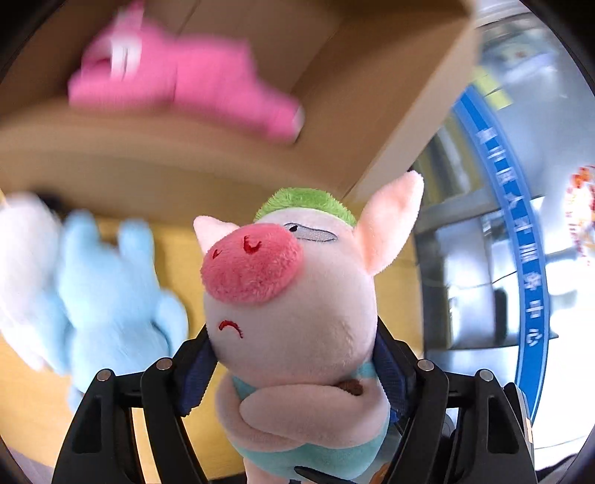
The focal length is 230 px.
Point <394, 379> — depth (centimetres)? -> 7.3
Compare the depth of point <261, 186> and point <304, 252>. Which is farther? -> point <261, 186>
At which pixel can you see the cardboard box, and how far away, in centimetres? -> <372, 123>, 22.5 cm
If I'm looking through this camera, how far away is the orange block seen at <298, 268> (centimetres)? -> not found
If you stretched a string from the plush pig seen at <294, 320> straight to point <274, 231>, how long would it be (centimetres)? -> 3.7
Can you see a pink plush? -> yes
